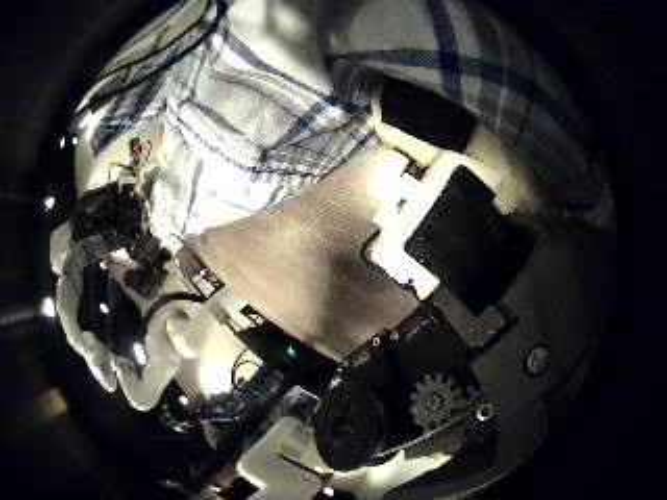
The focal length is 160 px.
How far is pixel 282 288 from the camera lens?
19.0 cm

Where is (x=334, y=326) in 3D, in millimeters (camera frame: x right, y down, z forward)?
(8, 95, 175)

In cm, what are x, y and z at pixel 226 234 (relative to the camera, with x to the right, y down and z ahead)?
(-14.3, -1.6, 19.7)

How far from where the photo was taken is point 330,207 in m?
0.094

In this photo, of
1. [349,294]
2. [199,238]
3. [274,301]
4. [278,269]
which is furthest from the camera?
[199,238]

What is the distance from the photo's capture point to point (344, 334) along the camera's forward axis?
17.5 centimetres

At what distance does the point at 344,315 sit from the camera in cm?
15.2

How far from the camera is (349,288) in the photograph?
127 millimetres

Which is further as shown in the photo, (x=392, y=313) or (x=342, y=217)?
(x=392, y=313)

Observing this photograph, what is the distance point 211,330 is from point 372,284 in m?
0.498

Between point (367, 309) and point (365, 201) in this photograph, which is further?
point (367, 309)

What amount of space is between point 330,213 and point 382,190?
1.40 inches

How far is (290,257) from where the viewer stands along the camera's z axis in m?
0.144

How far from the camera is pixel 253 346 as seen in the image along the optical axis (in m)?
0.443

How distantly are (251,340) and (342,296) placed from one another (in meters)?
0.521

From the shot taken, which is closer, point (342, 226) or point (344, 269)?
point (342, 226)

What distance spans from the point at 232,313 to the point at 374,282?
496mm

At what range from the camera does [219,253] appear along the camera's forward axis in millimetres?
256

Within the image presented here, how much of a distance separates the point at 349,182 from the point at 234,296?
51.6 cm

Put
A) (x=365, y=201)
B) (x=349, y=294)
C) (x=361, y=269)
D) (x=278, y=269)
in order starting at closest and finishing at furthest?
(x=365, y=201), (x=361, y=269), (x=349, y=294), (x=278, y=269)

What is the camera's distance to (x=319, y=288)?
14.7cm

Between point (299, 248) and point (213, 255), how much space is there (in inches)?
10.63

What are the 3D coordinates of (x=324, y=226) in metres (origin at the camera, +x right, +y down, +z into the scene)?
(-0.003, -0.013, 0.105)
